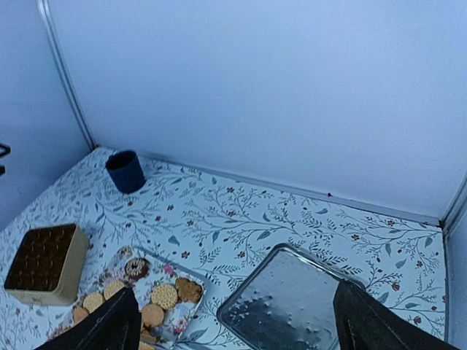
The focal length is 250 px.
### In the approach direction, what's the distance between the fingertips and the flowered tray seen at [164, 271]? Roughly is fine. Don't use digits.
twenty-four centimetres

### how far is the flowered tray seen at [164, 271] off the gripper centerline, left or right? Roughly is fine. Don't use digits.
thirteen centimetres to the left

